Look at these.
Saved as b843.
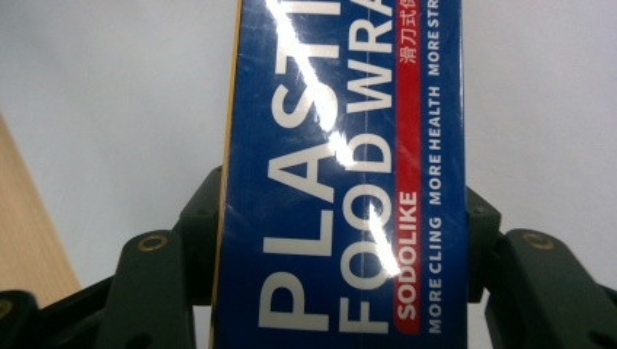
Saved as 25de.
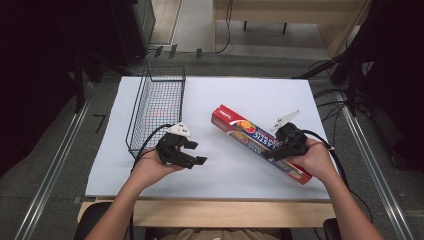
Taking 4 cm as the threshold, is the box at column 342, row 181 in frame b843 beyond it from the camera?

yes

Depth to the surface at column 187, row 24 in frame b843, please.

19.0 cm

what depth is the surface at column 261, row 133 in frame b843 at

7.8 cm

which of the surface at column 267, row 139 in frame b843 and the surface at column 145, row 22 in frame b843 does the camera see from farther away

the surface at column 145, row 22 in frame b843

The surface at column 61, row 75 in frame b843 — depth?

19.2 cm

